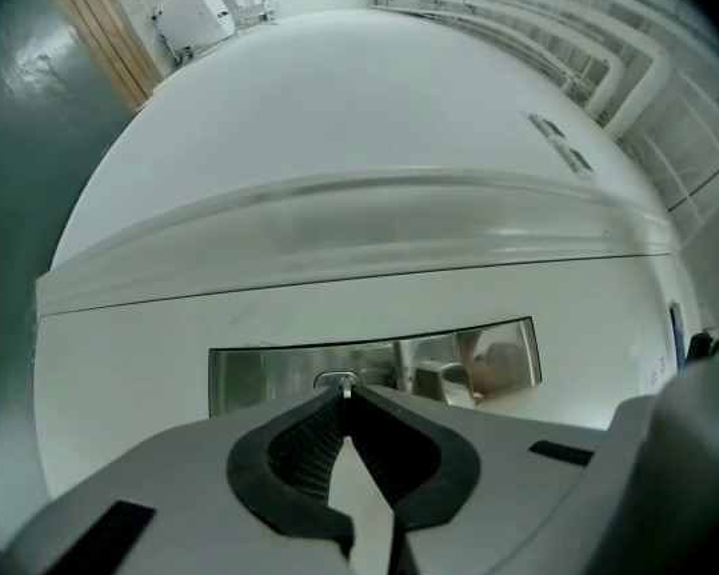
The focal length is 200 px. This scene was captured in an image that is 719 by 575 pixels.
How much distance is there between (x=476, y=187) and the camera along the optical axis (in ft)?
0.640

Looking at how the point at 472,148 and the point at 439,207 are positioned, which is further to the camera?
the point at 472,148

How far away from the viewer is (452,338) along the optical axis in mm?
165

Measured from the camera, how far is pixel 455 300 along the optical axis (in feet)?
0.596

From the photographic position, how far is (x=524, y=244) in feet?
0.649

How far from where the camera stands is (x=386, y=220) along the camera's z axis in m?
0.190

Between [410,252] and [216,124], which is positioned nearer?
[410,252]

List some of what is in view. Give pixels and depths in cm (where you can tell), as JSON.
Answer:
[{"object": "key", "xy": [346, 388]}, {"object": "shiny metal lock plate", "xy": [266, 379], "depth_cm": 15.2}]

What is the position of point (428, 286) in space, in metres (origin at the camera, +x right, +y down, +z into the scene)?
(0.065, -0.001, 0.186)

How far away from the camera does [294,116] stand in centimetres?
27.0

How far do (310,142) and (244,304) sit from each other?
23.5 centimetres

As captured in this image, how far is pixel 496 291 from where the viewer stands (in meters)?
0.186

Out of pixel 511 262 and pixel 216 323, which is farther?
pixel 511 262

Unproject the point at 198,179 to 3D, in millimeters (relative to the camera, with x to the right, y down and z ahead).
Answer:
(-233, -161, 223)

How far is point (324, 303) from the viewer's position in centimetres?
17.9

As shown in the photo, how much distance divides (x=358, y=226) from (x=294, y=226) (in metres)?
0.062

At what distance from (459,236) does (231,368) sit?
10.00 inches

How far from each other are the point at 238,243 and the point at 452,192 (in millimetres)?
229
